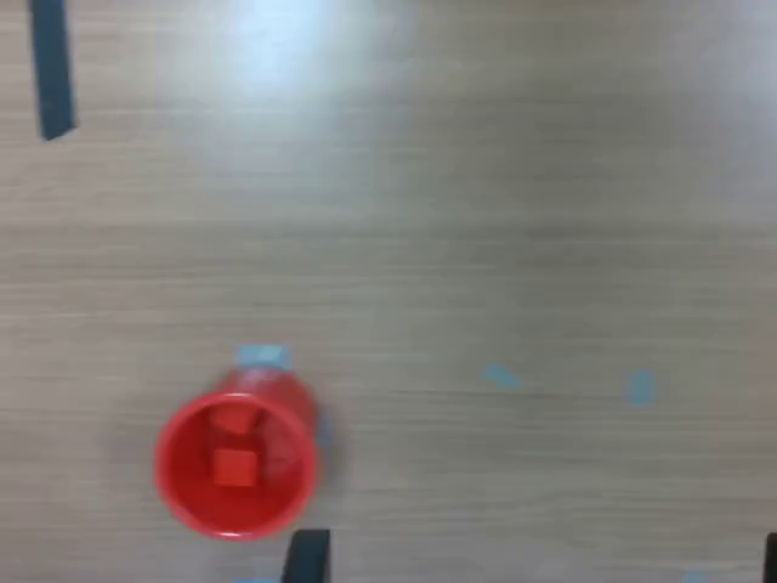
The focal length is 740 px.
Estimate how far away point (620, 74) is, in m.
0.448
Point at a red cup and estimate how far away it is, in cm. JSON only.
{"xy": [236, 464], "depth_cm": 48.6}
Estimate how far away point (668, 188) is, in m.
0.464
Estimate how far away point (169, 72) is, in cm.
45.4
